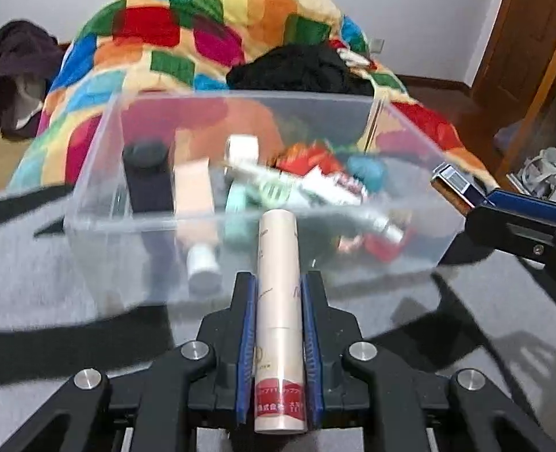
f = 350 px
does the spot at (95, 95) sit further than 50 inches away from the lens
True or false?
false
Who is nearer to the camera, the spot at (346, 422) or the spot at (34, 353)?
For the spot at (346, 422) versus the spot at (34, 353), closer to the camera is the spot at (346, 422).
Calculate the distance from the spot at (14, 180) to the spot at (34, 4).
The distance from the spot at (14, 180) to the spot at (34, 4) is 55.8 inches.
what depth is the spot at (14, 180) at
From the viewpoint of this photo, the spot at (14, 180) is 16.2 inches away.
